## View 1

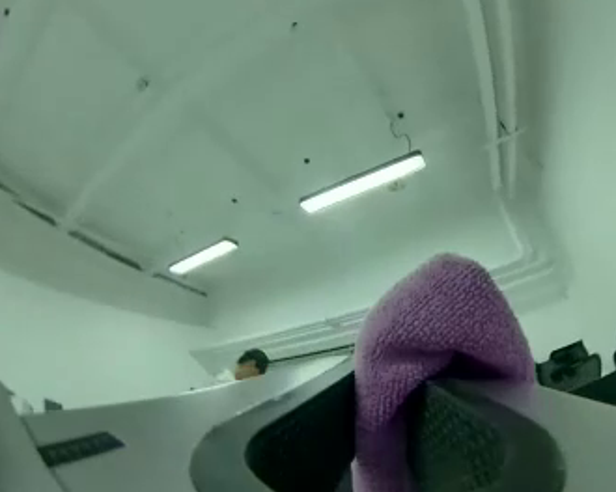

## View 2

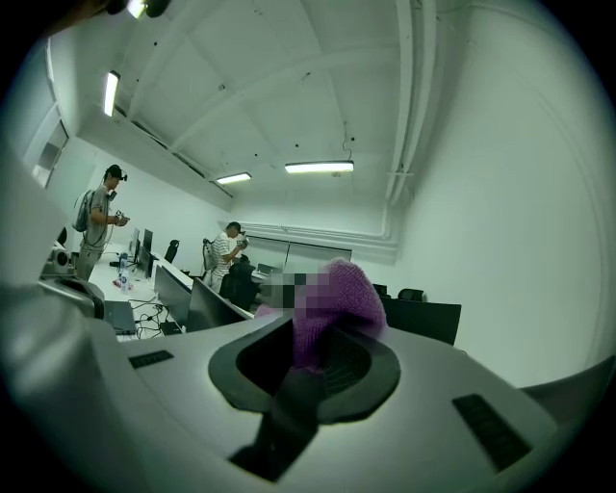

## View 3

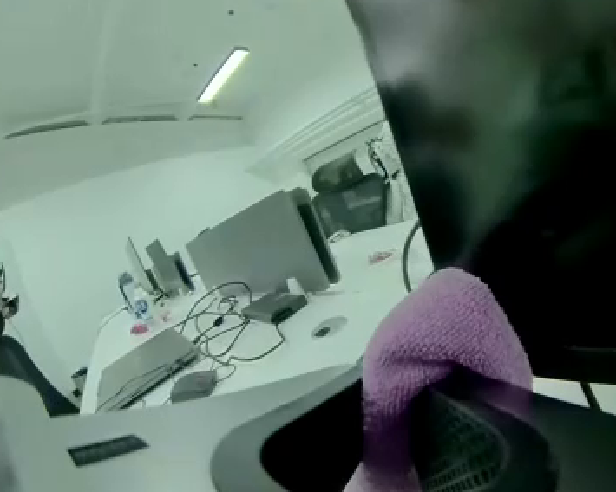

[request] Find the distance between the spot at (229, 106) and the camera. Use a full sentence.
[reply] From the lens, the spot at (229, 106) is about 5.14 m away.
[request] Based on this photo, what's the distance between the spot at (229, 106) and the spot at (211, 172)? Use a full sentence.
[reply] A string stretched from the spot at (229, 106) to the spot at (211, 172) would measure 1.47 m.
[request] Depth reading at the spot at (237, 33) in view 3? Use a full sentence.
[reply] Measured from the camera, the spot at (237, 33) in view 3 is 3.02 m away.
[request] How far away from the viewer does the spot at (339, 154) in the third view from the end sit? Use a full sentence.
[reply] From the lens, the spot at (339, 154) in the third view from the end is about 2.87 m away.
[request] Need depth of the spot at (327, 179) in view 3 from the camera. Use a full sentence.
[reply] The camera sees the spot at (327, 179) in view 3 at a depth of 1.42 m.
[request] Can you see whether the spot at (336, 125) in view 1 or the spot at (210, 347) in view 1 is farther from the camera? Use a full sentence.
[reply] Between the spot at (336, 125) in view 1 and the spot at (210, 347) in view 1, the one lying at greater depth is the spot at (210, 347) in view 1.
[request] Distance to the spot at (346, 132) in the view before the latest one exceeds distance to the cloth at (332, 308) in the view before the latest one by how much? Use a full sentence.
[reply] Depth-wise, the spot at (346, 132) in the view before the latest one exceeds the cloth at (332, 308) in the view before the latest one by 2.00 m.
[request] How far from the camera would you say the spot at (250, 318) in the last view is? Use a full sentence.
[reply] The estimated depth of the spot at (250, 318) in the last view from the camera is 0.69 m.
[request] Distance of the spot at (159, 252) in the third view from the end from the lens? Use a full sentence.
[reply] The spot at (159, 252) in the third view from the end lies at roughly 4.69 m from the camera.
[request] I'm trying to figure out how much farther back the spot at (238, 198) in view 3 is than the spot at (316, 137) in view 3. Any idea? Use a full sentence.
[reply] Seen from the camera, the spot at (238, 198) in view 3 lies further off than the spot at (316, 137) in view 3 by about 0.89 m.
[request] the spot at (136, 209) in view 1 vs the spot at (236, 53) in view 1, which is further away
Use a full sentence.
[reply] When the spot at (136, 209) in view 1 and the spot at (236, 53) in view 1 are compared by camera distance, the farther is the spot at (136, 209) in view 1.
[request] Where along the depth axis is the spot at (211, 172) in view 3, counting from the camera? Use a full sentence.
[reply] The spot at (211, 172) in view 3 sits 4.94 m from the camera.
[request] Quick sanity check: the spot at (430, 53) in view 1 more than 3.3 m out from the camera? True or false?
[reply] false
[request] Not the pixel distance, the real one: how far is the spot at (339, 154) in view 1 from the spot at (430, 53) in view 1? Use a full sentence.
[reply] Going straight from the spot at (339, 154) in view 1 to the spot at (430, 53) in view 1 covers 1.35 m.
